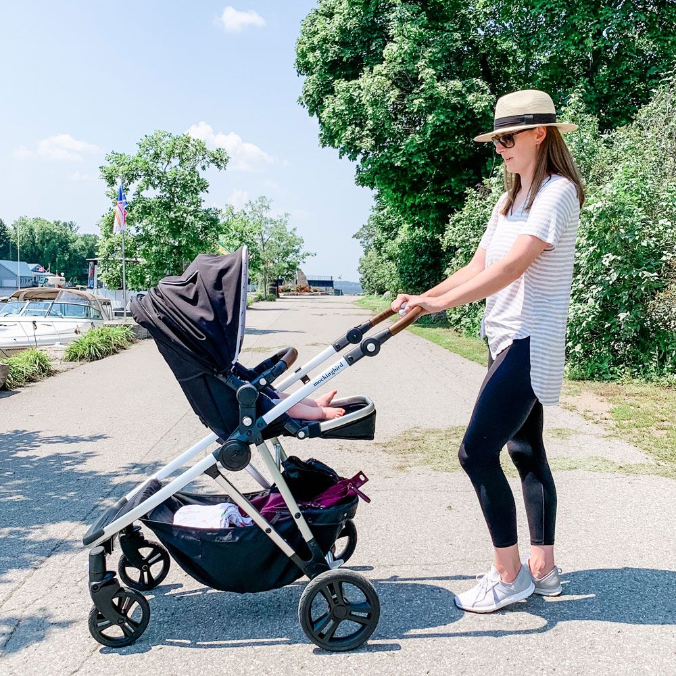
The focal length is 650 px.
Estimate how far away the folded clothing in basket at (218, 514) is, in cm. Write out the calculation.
Endpoints: (173, 523), (251, 518)
Physical size ≈ 37.1 cm
Apparent size = sqrt((251 - 173)^2 + (523 - 518)^2) = 78 px
Depth = focal length * physical size / apparent size = 650 * 37.1 / 78 = 309.2 cm
